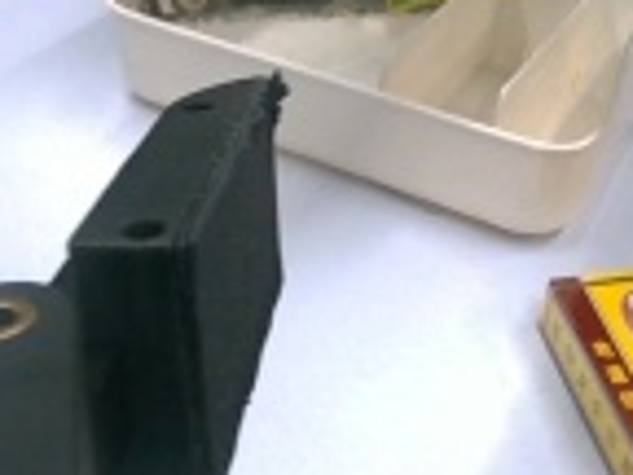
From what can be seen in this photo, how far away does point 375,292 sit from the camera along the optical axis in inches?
13.85

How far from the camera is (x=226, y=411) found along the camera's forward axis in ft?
0.291

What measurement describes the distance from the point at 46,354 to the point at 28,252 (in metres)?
0.298

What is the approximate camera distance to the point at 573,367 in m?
0.311

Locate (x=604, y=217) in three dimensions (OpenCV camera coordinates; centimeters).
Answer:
(12.2, -0.8, 39.2)

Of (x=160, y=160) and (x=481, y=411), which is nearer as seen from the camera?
(x=160, y=160)

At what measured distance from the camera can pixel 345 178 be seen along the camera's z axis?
1.324 ft

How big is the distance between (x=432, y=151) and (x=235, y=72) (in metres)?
0.088

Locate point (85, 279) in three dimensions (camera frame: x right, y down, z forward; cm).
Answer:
(-1.8, 0.3, 8.0)

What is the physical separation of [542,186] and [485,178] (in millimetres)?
22

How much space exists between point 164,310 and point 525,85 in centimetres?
31.4

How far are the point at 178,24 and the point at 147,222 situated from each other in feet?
1.161

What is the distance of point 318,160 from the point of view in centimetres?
40.1

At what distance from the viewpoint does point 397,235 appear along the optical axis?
377 millimetres

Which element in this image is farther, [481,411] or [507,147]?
[507,147]

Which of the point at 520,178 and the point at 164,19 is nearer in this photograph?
the point at 520,178

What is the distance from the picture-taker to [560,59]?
0.394m

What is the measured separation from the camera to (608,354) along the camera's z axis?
29.8 centimetres

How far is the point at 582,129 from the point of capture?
41.8 centimetres

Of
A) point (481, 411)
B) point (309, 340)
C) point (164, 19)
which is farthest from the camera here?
point (164, 19)

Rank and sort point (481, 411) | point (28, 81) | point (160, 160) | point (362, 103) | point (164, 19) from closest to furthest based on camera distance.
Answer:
point (160, 160)
point (481, 411)
point (362, 103)
point (164, 19)
point (28, 81)

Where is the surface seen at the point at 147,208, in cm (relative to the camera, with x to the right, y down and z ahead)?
(-1.4, -0.3, 8.4)

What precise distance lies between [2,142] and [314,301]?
15.7 centimetres
